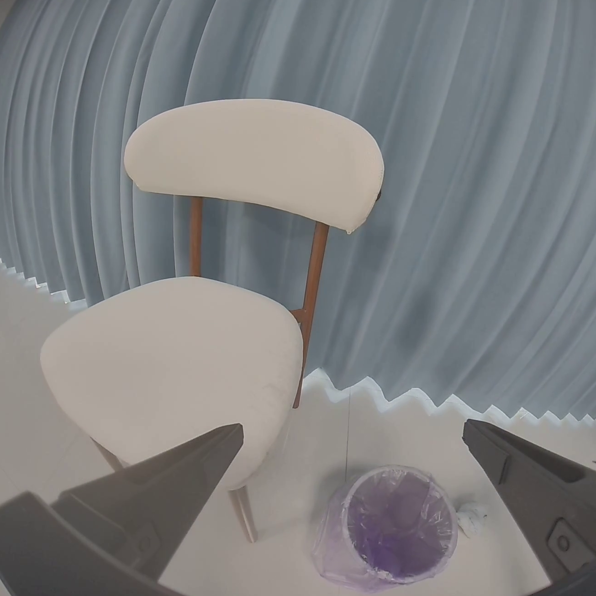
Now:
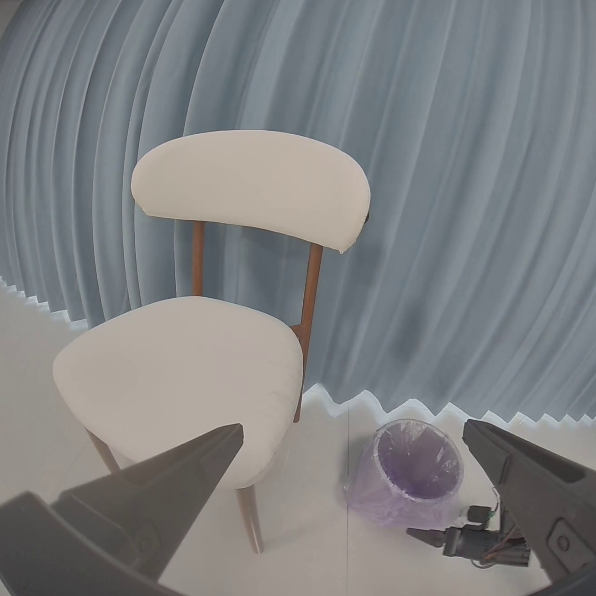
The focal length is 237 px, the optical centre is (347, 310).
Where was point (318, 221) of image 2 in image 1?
[325, 198]
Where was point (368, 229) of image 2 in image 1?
[378, 209]
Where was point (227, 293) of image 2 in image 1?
[228, 274]
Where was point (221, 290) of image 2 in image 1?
[222, 271]
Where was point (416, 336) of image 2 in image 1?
[424, 325]
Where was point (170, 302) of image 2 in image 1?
[166, 283]
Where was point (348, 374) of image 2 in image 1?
[351, 361]
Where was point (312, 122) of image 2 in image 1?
[322, 94]
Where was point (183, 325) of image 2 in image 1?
[177, 308]
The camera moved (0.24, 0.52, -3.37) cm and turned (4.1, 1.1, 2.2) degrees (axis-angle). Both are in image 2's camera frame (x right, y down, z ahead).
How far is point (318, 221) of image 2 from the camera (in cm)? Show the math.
Same point in image 1: (325, 198)
Lens distortion: too large to triangulate
Estimated depth: about 40.7 cm
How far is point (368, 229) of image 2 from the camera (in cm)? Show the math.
Same point in image 1: (378, 209)
Lens distortion: small
Corrected for the turn = (378, 209) rotated by (-4.1, -1.1, -2.2) degrees = (369, 228)
Shift in x = 369 - 368 = 1 px, too small to triangulate
Estimated depth: about 61.7 cm
